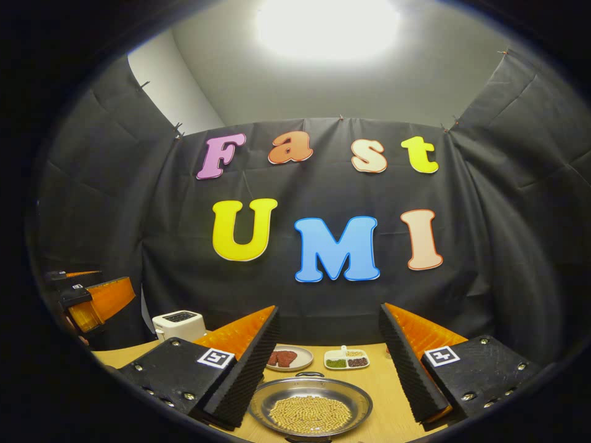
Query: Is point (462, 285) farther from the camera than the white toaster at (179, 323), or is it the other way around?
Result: point (462, 285)
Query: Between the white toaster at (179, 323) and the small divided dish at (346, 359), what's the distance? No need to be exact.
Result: roughly 619 millimetres
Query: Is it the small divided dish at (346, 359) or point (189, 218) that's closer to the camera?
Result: the small divided dish at (346, 359)
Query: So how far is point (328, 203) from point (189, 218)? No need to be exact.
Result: roughly 714 millimetres
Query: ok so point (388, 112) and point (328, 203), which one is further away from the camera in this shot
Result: point (388, 112)
